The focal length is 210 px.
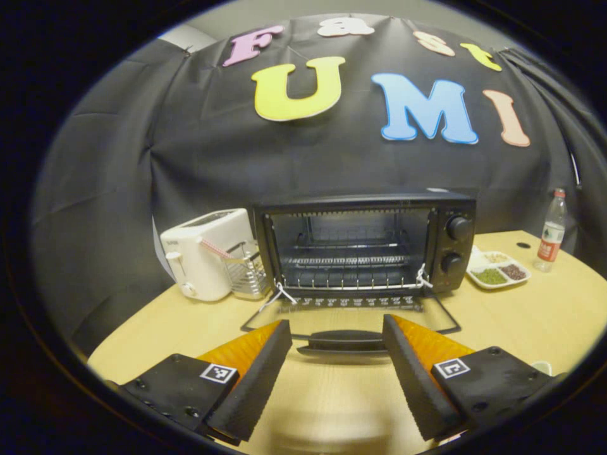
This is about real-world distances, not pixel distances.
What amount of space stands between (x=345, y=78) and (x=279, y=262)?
685mm

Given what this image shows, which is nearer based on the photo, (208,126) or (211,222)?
(211,222)

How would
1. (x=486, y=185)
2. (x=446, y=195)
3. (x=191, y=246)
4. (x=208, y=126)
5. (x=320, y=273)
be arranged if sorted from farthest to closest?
(x=208, y=126)
(x=486, y=185)
(x=320, y=273)
(x=191, y=246)
(x=446, y=195)

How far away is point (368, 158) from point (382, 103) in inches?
8.95

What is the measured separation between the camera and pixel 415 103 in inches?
18.41

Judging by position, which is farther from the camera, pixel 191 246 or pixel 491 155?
pixel 491 155

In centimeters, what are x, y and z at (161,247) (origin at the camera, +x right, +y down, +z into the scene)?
(-65.2, 9.6, 75.3)

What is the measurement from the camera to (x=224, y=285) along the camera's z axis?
0.409m

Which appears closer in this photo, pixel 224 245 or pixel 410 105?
pixel 224 245

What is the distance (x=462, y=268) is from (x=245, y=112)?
2.598ft

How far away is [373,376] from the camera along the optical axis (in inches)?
6.75

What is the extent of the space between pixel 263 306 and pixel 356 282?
0.188 meters

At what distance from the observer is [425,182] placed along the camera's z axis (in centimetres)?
52.2

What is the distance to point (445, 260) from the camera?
0.847ft

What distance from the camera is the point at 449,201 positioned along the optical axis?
232 mm

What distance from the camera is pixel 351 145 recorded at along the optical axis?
55.0 centimetres

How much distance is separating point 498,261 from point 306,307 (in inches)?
18.06

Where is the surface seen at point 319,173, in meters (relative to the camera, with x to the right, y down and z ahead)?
(0.046, -0.186, 0.592)

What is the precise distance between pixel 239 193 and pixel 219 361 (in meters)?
0.644

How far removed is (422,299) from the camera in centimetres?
29.3

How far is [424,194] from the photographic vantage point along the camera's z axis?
0.266 m

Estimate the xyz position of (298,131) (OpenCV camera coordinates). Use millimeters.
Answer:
(-26, -340, 571)

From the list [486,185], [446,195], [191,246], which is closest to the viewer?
[446,195]
